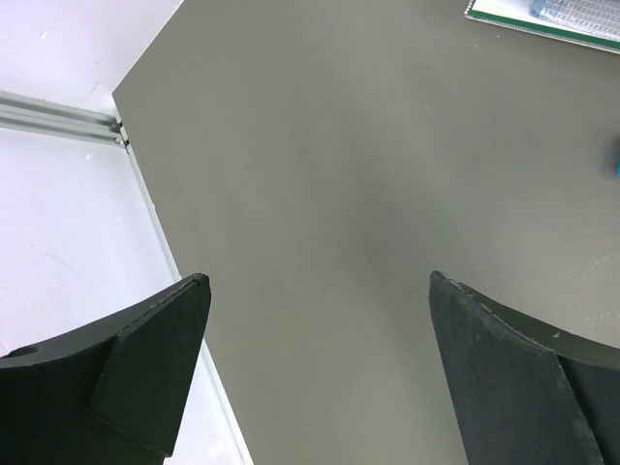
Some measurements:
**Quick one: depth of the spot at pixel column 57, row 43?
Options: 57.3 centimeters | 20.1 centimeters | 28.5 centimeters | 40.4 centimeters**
40.4 centimeters

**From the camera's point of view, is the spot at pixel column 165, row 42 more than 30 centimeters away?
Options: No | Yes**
Yes

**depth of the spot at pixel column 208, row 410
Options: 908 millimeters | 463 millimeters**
463 millimeters

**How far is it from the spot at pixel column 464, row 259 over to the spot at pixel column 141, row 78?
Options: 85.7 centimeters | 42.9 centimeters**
42.9 centimeters

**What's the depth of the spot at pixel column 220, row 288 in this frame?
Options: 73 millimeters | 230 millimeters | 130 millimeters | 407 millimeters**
407 millimeters

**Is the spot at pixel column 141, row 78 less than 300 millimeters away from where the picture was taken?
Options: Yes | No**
No

